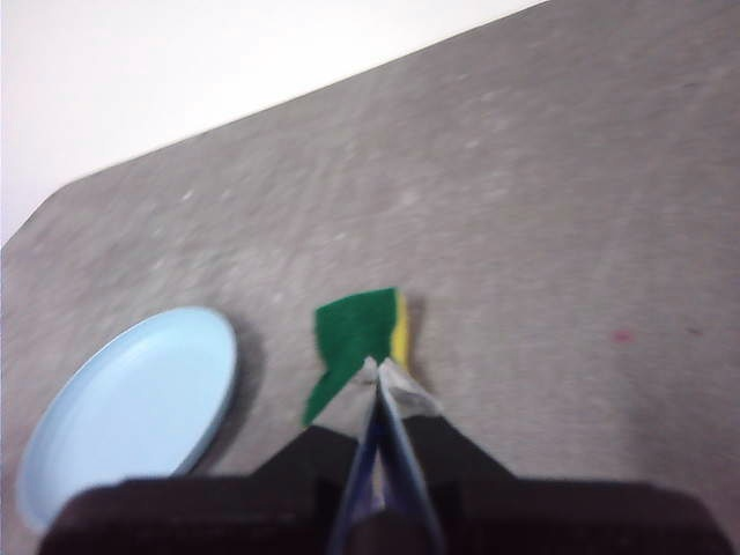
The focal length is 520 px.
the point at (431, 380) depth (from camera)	13.5 in
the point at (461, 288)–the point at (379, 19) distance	19.5 in
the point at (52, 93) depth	34.3 in
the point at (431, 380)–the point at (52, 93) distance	34.2 in
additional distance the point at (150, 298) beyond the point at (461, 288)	7.3 in
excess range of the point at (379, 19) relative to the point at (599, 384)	16.8 in
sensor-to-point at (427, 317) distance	15.1 in
